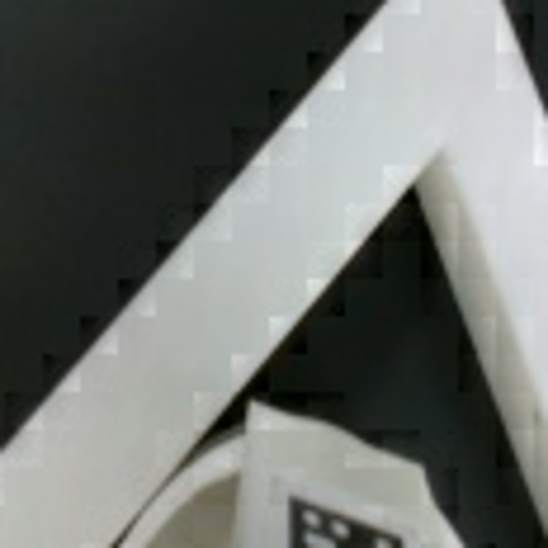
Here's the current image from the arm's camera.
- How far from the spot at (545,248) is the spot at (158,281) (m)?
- 0.079 metres
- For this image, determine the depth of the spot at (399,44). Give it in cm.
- 15.3 centimetres
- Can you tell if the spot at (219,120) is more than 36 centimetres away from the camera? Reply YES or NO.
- NO
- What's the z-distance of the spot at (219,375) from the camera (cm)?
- 14.9 centimetres
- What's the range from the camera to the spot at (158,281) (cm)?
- 14.8 centimetres
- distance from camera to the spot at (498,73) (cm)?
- 15.3 centimetres
